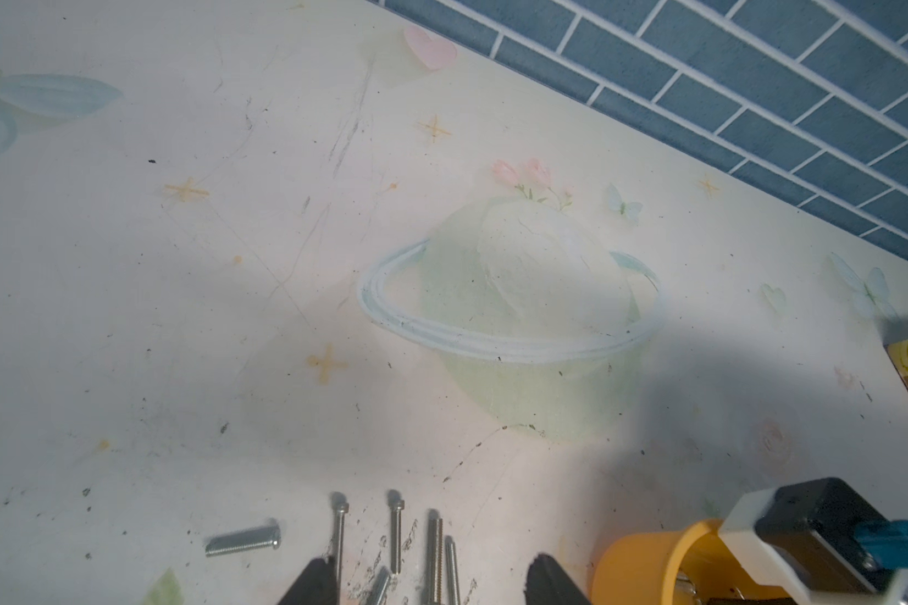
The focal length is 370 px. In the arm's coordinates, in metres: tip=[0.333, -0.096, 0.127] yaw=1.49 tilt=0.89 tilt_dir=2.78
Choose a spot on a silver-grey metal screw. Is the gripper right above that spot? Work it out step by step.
Silver-grey metal screw: at (451, 547)
Spot straight below the gripper: (359, 532)
Offset right in the image ≈ 0.052 m
Offset up in the image ≈ -0.008 m
Image right, in the arm's axes = (cos(yaw), sin(yaw)) = (cos(1.49), sin(1.49)) = (0.081, 0.997)
Image up, in the arm's axes = (-sin(yaw), cos(yaw)) = (-0.997, 0.081)
Move = offset right × image right + offset up × image up = 0.052 × (0.081, 0.997) + (-0.008) × (-0.997, 0.081) = (0.012, 0.051) m
Goal = tip + move = (0.333, -0.096) + (0.012, 0.051) = (0.345, -0.045) m
Length of the move = √(0.012² + 0.051²) = 0.052 m
Lined up (within 0.02 m)? 0.052 ≥ 0.02, so no
